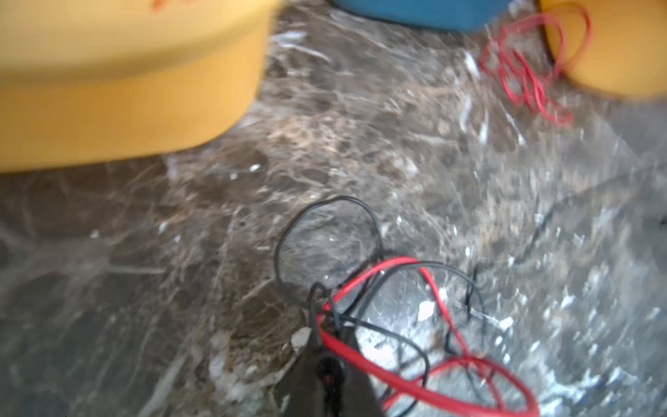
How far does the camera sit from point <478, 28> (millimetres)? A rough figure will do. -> 145 mm
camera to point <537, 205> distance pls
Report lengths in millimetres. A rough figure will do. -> 155 mm
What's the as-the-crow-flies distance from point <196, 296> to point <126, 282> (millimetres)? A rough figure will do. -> 23 mm
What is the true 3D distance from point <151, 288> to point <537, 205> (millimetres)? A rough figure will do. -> 216 mm
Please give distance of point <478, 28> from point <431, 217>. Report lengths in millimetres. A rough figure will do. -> 117 mm
